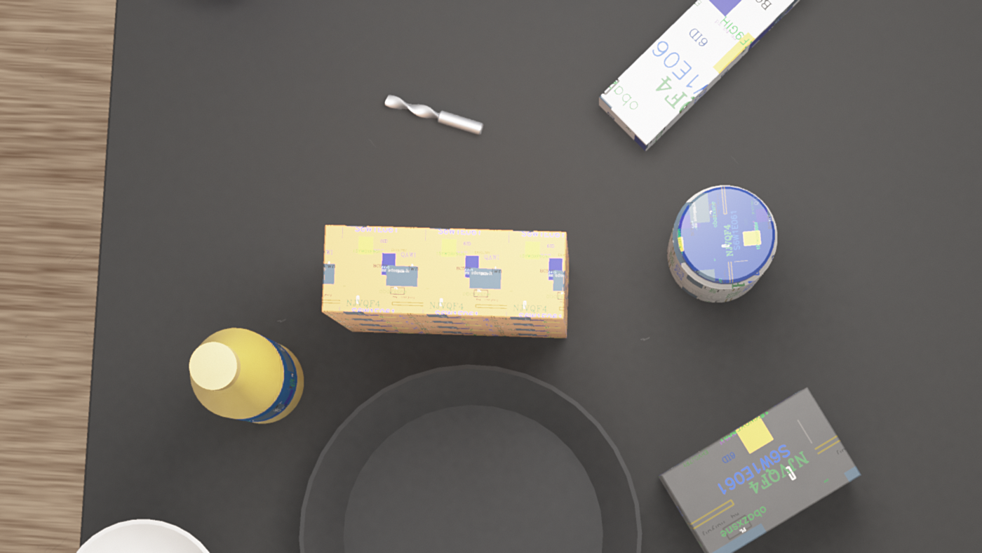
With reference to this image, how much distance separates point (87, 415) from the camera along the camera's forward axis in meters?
2.448

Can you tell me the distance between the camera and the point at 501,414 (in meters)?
1.748

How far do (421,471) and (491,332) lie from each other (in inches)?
4.59

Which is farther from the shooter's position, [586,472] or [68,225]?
[68,225]

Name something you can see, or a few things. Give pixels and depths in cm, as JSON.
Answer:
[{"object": "jar", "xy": [721, 243], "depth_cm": 161.3}]

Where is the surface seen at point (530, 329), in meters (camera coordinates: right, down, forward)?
(0.027, 0.036, 1.672)

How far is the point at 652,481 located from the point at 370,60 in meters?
0.368

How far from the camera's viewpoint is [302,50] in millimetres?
1782

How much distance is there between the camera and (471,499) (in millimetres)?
1744

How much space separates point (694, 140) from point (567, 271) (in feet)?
0.536

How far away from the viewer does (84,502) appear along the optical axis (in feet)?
5.773

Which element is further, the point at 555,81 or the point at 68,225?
the point at 68,225

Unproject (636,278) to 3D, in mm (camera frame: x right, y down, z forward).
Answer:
(105, 1, 1757)

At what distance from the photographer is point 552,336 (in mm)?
1741

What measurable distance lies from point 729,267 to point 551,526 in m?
0.252

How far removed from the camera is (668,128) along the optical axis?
1756mm

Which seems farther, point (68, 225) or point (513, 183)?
point (68, 225)

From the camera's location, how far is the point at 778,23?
1.769 metres
